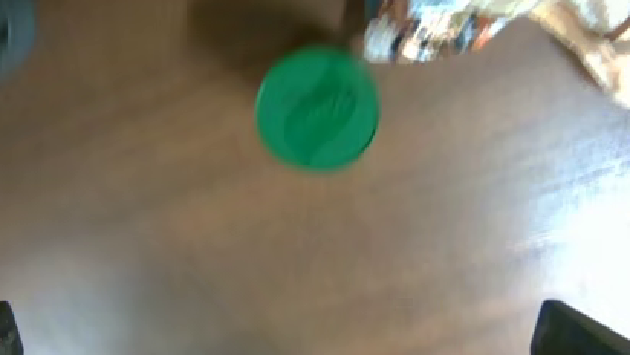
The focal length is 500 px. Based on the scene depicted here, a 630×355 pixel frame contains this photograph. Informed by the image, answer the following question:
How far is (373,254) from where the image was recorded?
1.254ft

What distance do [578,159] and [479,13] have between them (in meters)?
0.128

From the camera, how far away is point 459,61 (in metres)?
0.328

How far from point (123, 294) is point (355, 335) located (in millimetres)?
195

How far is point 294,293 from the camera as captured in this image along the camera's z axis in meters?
0.399

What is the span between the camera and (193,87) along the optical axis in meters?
0.345

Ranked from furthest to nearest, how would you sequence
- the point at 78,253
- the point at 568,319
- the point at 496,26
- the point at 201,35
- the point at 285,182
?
the point at 78,253, the point at 285,182, the point at 201,35, the point at 496,26, the point at 568,319

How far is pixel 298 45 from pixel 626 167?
234mm

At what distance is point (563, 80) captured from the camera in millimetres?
328

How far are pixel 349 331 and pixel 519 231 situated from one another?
15.1 centimetres

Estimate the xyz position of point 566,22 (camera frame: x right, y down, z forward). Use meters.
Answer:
(0.148, -0.092, 0.297)

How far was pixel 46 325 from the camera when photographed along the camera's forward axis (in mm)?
429

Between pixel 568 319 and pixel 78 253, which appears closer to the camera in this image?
pixel 568 319

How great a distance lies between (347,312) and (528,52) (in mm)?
231

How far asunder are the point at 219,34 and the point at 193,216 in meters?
0.140

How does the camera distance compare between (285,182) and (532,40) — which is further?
(285,182)

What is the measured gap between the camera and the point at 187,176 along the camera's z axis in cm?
37.0

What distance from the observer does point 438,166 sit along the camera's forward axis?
35.4cm

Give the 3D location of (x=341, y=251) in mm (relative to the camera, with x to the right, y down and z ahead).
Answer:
(19, 56, 383)

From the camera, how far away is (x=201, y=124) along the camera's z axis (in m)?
0.355

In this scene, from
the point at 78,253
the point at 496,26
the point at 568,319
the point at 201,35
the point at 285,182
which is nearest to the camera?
the point at 568,319

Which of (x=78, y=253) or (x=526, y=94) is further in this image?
(x=78, y=253)

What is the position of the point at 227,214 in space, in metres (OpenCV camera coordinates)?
(-0.068, 0.028, 0.379)
